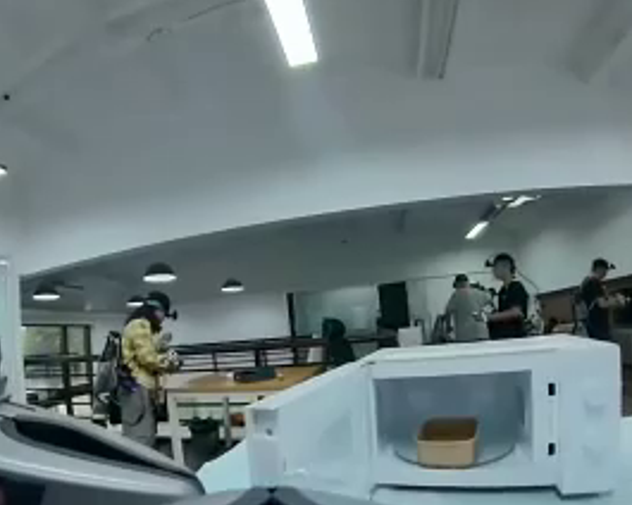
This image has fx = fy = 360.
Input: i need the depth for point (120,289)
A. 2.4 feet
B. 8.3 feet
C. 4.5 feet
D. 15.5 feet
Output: D. 15.5 feet
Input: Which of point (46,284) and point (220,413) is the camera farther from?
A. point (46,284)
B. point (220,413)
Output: A. point (46,284)
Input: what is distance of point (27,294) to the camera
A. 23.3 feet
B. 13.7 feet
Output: B. 13.7 feet
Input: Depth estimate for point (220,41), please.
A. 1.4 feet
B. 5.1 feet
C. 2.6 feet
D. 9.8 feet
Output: D. 9.8 feet
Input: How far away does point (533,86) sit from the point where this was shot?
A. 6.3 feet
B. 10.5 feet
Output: B. 10.5 feet
